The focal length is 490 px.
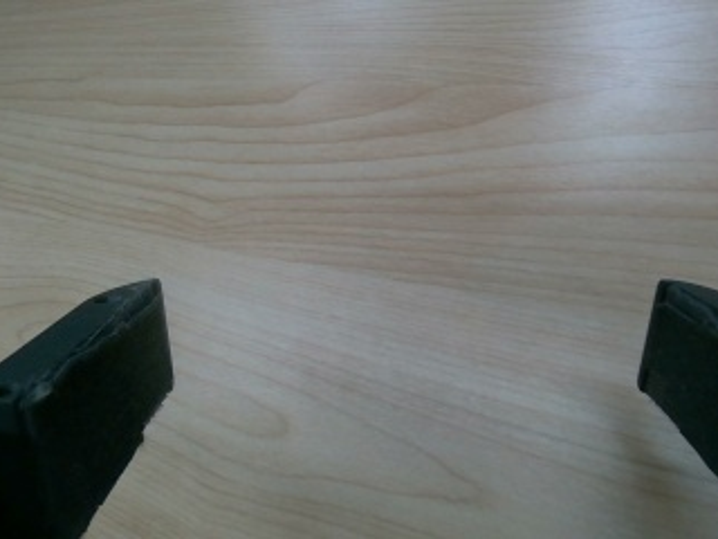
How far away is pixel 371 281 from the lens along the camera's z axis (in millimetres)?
141

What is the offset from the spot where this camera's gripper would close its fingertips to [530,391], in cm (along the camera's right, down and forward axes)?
(3.0, 2.2, 0.1)

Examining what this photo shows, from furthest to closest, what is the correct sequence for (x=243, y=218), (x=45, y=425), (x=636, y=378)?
1. (x=243, y=218)
2. (x=636, y=378)
3. (x=45, y=425)

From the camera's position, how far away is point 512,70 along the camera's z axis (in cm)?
17.7

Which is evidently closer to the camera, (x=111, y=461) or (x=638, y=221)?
(x=111, y=461)

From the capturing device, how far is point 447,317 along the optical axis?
129 millimetres

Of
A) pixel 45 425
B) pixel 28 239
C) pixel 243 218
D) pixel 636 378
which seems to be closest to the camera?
pixel 45 425

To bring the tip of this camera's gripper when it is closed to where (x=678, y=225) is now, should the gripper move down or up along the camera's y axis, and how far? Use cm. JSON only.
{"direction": "up", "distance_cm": 1.8}

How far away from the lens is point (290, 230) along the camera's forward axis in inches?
6.27

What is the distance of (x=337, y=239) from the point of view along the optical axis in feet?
0.500

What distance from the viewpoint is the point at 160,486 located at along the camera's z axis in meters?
0.122

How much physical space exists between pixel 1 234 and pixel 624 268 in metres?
0.223

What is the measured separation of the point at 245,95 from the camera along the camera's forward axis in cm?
20.8

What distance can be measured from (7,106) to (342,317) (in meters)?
0.236

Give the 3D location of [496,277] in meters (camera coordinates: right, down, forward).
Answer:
(0.037, 0.002, 0.132)

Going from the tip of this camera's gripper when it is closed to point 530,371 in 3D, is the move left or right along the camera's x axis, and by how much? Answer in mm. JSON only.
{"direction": "right", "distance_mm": 31}

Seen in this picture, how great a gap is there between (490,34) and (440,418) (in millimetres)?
153

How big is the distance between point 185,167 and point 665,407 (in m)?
0.174

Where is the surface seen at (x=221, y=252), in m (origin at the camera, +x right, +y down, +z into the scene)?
(-0.045, -0.006, 0.161)

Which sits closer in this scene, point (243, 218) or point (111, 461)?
point (111, 461)

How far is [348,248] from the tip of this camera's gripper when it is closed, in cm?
4.2

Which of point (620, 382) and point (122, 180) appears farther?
point (122, 180)

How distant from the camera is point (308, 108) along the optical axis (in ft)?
0.632

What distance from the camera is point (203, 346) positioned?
0.142m

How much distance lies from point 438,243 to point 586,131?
6.2 centimetres

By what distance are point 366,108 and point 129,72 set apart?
0.138 metres

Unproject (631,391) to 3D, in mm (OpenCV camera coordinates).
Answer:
(61, 27, 108)
